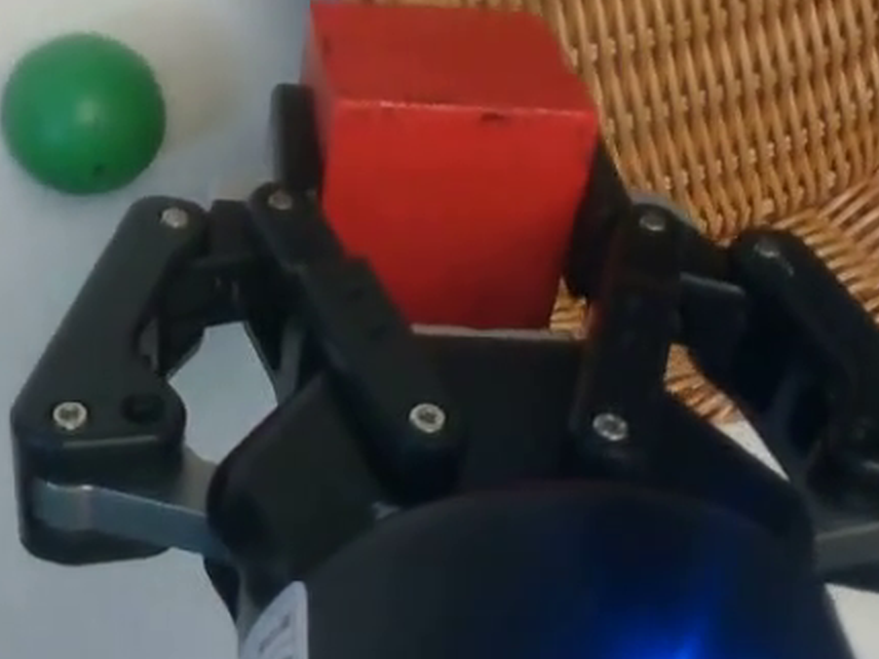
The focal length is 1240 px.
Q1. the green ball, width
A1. 0.043 m

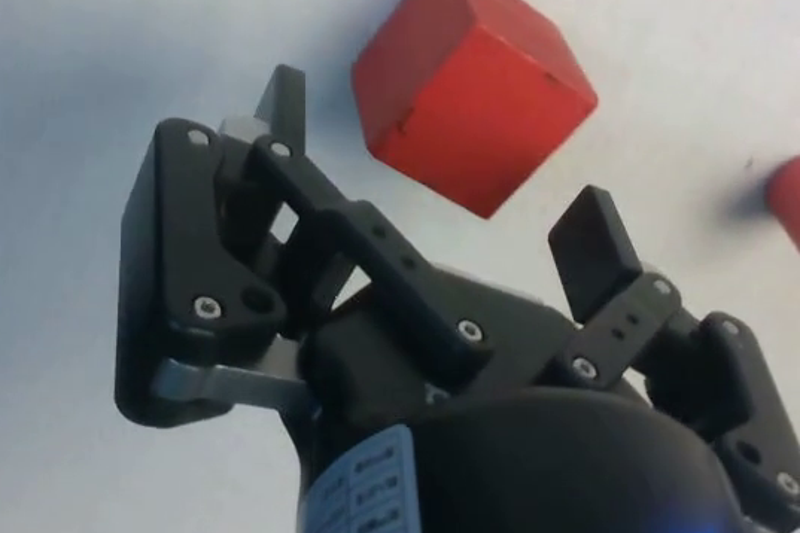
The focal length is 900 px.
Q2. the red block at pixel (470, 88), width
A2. 0.067 m

